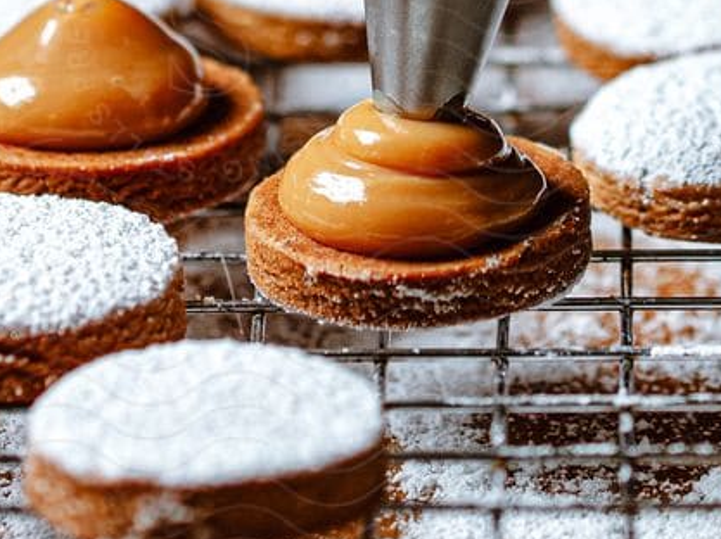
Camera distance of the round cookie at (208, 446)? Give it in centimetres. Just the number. 61.1
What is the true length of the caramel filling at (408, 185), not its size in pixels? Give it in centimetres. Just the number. 3.8
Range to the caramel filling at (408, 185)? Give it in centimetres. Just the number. 64.6
